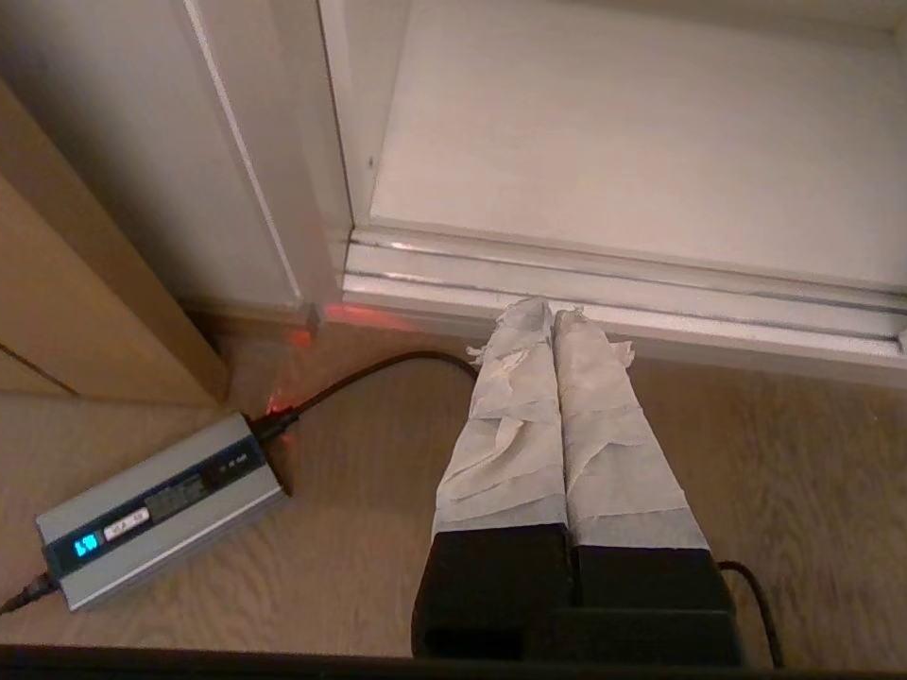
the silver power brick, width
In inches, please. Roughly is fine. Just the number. 4
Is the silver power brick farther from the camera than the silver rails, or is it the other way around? silver rails
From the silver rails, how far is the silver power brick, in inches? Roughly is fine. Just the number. 22
